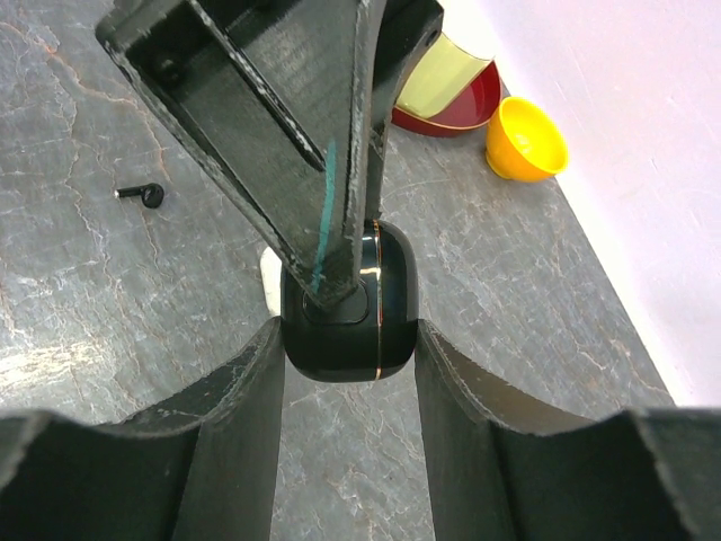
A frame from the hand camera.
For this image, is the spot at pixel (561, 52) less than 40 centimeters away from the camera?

no

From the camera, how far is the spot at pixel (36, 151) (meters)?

0.300 meters

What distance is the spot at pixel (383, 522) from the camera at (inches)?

12.2 inches

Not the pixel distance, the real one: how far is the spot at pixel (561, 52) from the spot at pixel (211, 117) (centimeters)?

67.3 centimeters

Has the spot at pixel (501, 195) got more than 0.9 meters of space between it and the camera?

no

